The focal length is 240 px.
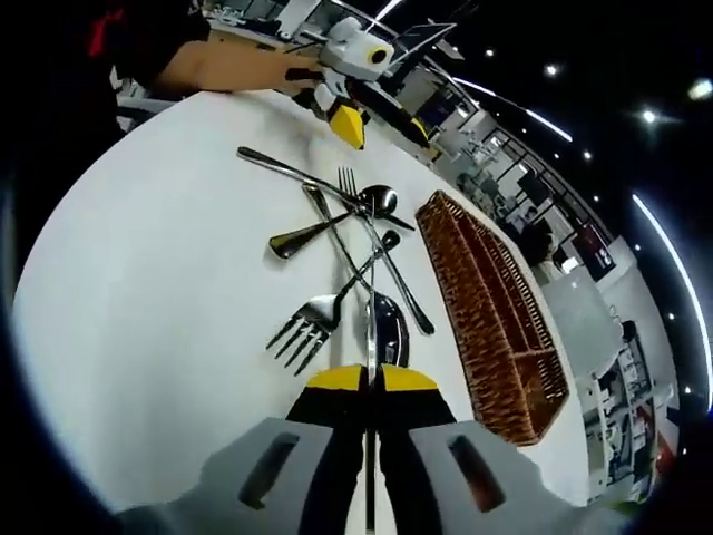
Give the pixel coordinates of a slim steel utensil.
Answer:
(371, 350)

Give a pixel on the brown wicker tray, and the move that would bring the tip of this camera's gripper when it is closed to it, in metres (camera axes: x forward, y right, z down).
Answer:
(490, 323), offset (0.073, 0.106, 0.008)

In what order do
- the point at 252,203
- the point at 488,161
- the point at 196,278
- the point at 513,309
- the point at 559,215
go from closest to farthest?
the point at 196,278 → the point at 252,203 → the point at 513,309 → the point at 559,215 → the point at 488,161

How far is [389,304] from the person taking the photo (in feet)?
0.59

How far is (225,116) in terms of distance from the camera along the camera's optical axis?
21.8 cm

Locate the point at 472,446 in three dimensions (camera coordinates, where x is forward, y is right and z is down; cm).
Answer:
(4.5, 2.8, 5.2)

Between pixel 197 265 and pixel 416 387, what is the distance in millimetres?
143

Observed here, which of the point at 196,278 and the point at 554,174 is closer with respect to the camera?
the point at 196,278

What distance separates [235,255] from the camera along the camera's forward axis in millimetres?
144

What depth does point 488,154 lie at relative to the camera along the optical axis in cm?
460.3

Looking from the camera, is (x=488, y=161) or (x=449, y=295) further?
(x=488, y=161)

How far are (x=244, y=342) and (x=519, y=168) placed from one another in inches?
234.51

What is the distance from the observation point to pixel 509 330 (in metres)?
0.25

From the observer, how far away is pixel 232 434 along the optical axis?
0.262 feet

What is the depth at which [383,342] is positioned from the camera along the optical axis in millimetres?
161

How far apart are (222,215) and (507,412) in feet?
0.95

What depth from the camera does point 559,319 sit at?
73.5cm

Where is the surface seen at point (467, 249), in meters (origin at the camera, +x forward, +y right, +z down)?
(0.253, 0.111, -0.011)

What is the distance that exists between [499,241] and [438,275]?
0.25 meters
